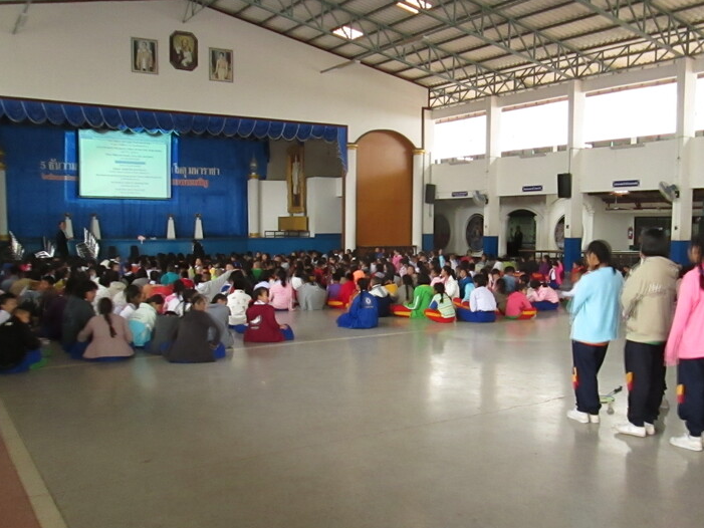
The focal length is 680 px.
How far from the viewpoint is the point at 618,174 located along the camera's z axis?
17206mm

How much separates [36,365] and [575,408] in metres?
5.28

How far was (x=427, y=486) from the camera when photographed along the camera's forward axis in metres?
3.72

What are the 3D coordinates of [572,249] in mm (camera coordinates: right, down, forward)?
(6029, -395, 18266)

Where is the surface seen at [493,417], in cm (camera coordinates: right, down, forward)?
(108, 117, 508)

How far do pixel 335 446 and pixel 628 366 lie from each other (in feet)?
6.70

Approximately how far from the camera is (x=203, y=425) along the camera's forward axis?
193 inches

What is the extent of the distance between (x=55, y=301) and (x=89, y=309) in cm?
114

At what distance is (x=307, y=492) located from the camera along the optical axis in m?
3.64

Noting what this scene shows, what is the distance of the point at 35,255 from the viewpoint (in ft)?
54.7

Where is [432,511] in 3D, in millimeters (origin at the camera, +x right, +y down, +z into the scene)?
(408, 1257, 3382)

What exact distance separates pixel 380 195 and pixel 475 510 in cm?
1900

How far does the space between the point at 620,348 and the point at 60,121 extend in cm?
1433

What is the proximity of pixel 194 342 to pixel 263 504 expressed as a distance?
3.88m

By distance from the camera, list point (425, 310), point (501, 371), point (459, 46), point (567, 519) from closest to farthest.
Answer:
point (567, 519)
point (501, 371)
point (425, 310)
point (459, 46)

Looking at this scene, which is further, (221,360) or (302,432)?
(221,360)

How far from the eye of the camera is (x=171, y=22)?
18.2 m

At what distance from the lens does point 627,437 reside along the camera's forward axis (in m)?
4.54

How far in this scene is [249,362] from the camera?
23.7ft

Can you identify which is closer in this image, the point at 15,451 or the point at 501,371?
the point at 15,451

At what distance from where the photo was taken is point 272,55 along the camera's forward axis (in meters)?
19.7

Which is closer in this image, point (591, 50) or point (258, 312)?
point (258, 312)

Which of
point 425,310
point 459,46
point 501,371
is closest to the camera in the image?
point 501,371
